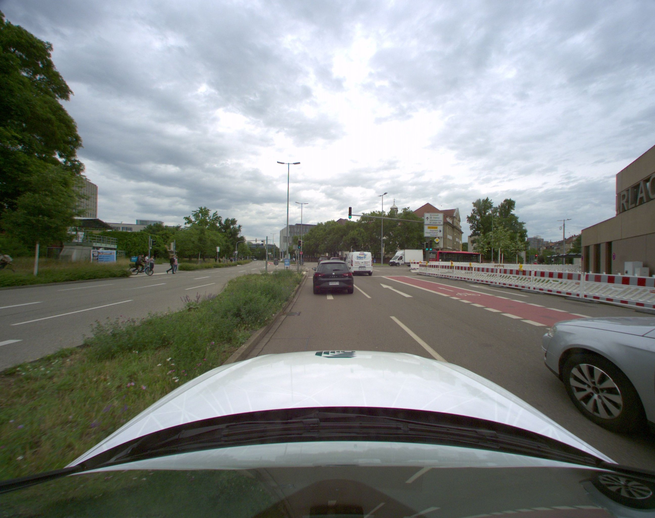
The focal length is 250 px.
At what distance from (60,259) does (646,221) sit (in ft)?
158

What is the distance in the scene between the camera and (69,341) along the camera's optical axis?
14.1 feet

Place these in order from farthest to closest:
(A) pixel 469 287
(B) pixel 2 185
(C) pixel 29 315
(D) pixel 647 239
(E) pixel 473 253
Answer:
1. (E) pixel 473 253
2. (B) pixel 2 185
3. (D) pixel 647 239
4. (A) pixel 469 287
5. (C) pixel 29 315

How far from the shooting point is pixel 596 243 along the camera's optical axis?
21.6 metres

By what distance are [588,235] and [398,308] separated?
27.5 metres

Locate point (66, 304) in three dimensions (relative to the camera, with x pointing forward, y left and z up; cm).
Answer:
(817, 887, -154)

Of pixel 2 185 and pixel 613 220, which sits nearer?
pixel 2 185

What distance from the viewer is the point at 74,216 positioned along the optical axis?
576 inches

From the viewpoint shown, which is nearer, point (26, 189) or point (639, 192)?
point (639, 192)

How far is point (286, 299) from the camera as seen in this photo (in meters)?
7.42

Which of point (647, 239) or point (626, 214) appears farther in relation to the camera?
point (626, 214)

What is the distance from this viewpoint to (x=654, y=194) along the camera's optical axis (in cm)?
1316

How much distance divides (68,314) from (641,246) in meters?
26.2

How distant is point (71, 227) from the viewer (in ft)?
52.1

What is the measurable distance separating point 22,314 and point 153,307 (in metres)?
3.18

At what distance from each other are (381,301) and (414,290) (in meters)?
3.37

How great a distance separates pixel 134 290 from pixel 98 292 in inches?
59.4

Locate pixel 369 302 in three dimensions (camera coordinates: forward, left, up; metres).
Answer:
(8.56, -1.31, -1.56)

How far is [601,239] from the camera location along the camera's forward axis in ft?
66.3

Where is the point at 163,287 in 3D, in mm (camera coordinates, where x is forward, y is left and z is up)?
(12960, 8905, -1553)

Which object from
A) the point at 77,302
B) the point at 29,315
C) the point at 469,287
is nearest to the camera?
the point at 29,315

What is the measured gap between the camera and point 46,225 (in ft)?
45.0

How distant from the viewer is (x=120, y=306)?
7.52 m
